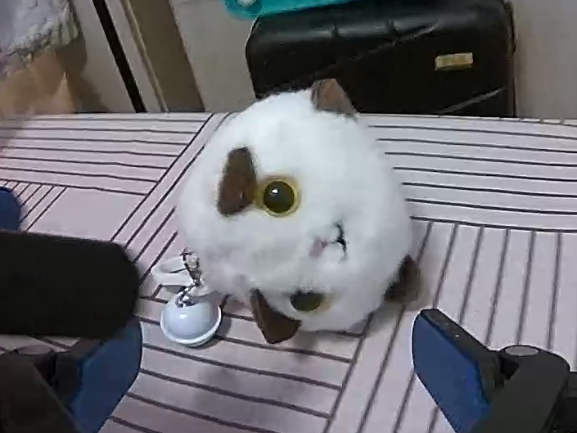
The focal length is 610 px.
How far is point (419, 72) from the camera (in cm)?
75.1
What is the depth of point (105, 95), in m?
1.366
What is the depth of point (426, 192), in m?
0.249
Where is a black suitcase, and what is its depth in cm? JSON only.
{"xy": [435, 50], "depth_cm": 73.0}
